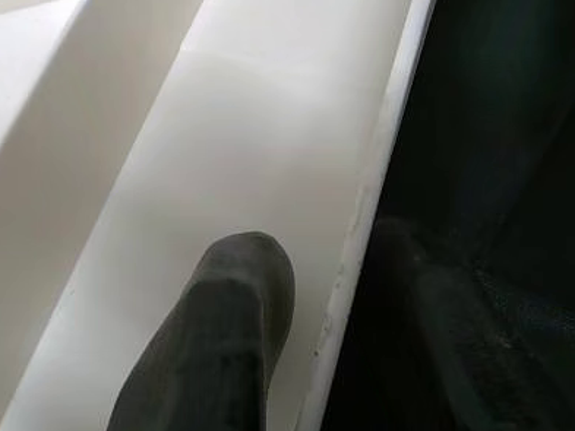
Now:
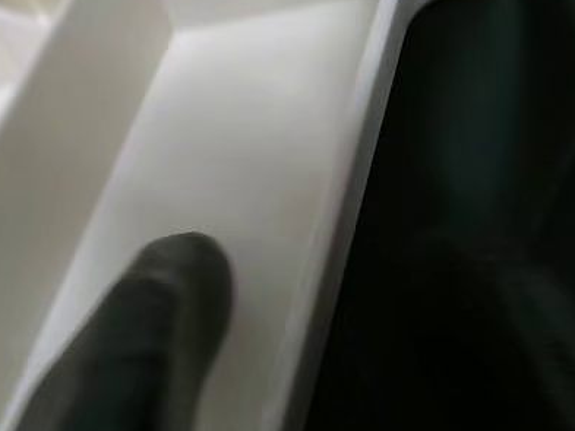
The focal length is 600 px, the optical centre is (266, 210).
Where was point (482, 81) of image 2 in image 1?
[519, 23]
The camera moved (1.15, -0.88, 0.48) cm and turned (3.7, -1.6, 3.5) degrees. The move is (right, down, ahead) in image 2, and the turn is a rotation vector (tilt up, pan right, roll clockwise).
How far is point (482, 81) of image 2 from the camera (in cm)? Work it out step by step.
In image 1: (519, 23)
Lens distortion: small
Without the rotation = (519, 23) rotated by (-3.7, 1.6, -3.5) degrees = (523, 47)
Parallax in x = 523 - 482 = 41 px
Pixels from centre = 523 - 266 = 257 px
Depth = (focal length * move right - pixels from centre * move ahead) / parallax = (600 * 1.15 - 257 * 0.48) / 41 = (690 - 123.36) / 41 = 566.64 / 41 = 13.8 cm
